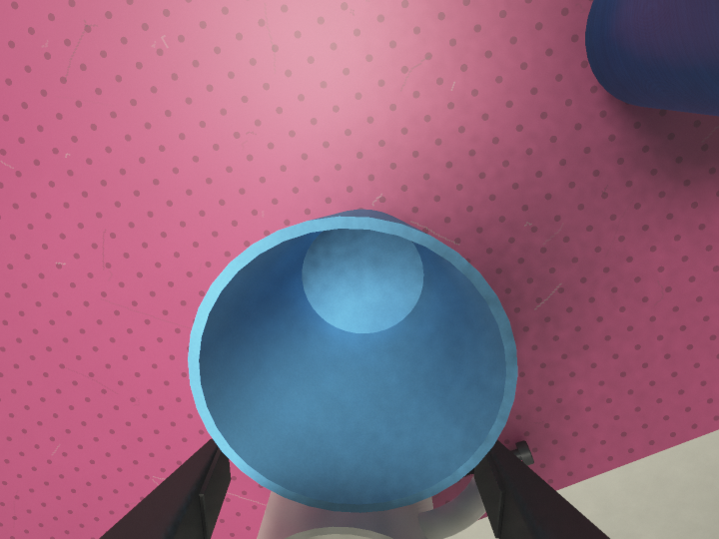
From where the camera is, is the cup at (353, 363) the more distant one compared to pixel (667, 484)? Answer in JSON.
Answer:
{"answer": false}
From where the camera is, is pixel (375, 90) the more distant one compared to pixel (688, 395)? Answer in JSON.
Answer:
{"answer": false}
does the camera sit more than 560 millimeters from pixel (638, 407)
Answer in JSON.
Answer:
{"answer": false}
